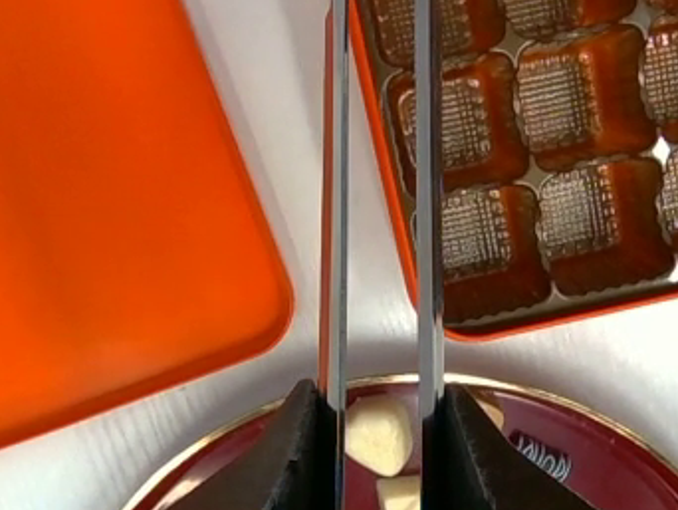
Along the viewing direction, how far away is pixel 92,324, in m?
About 0.32 meters.
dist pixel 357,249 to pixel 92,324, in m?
About 0.11 meters.
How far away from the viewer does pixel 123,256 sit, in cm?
About 31 centimeters.
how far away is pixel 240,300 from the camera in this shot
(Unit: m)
About 0.31 meters.
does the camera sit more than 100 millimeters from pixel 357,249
Yes.
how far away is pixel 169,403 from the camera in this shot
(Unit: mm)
About 322 millimeters.
